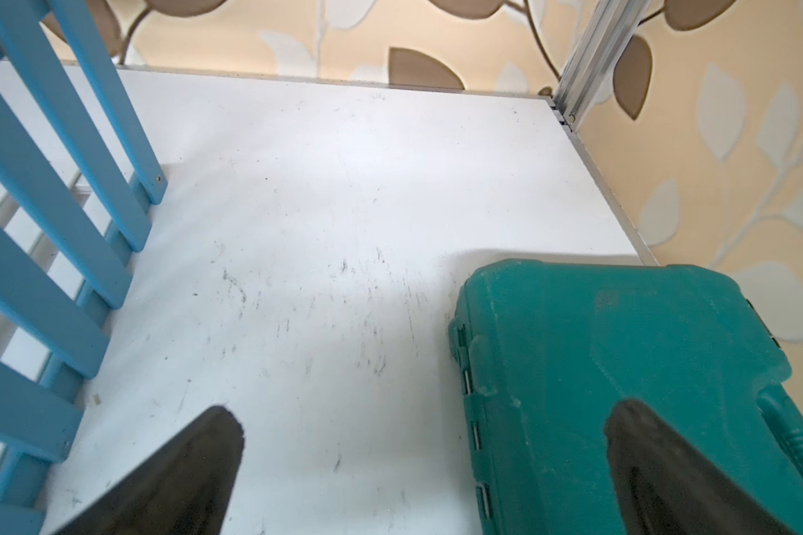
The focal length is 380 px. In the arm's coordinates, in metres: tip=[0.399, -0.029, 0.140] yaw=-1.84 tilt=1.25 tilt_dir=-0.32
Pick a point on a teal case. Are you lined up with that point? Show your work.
Teal case: at (568, 338)
Going straight down, the gripper lands at: (376, 518)
Offset right in the image ~ 0.091 m
Offset up in the image ~ 0.068 m
Image right, in the arm's axes = (cos(yaw), sin(yaw)) = (cos(-1.84), sin(-1.84)) = (-0.266, -0.964)
Image up, in the arm's axes = (-sin(yaw), cos(yaw)) = (0.964, -0.266)
Move = offset right * image right + offset up * image up = 0.091 * (-0.266, -0.964) + 0.068 * (0.964, -0.266) = (0.041, -0.106) m
New position = tip + move = (0.399, -0.029) + (0.041, -0.106) = (0.440, -0.135) m
Distance to move = sqrt(0.041**2 + (-0.106)**2) = 0.114 m
Lined up (within 0.02 m)? 0.114 >= 0.02, so no
